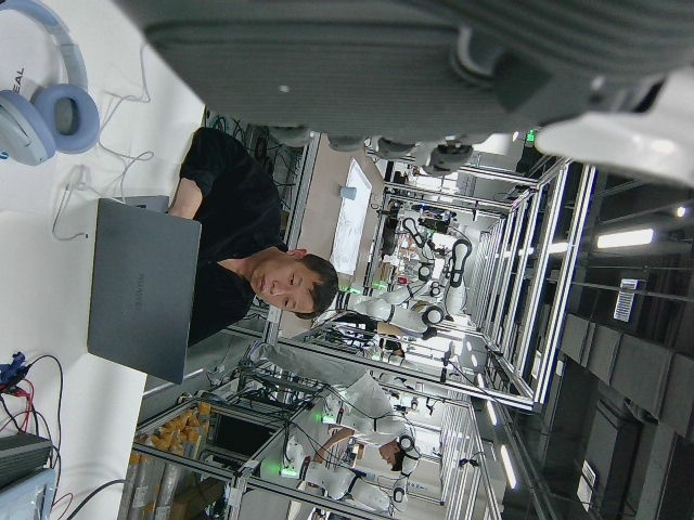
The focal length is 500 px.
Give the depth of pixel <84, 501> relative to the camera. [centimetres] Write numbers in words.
One hundred two centimetres.
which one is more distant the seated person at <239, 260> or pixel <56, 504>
The seated person at <239, 260>.
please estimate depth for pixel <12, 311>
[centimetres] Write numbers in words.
Eighty-two centimetres.
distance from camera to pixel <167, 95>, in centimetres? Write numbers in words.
One hundred two centimetres.
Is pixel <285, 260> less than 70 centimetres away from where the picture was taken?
No.
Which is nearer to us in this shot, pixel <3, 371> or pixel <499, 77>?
Pixel <499, 77>.
